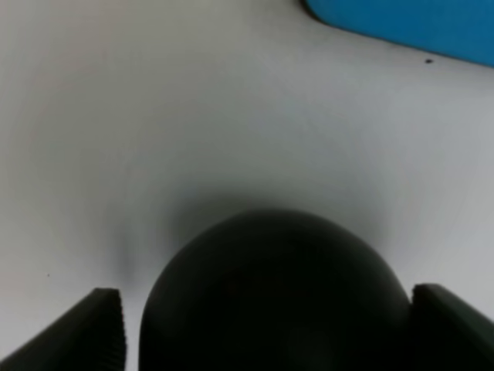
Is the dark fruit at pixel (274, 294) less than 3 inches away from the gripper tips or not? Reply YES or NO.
YES
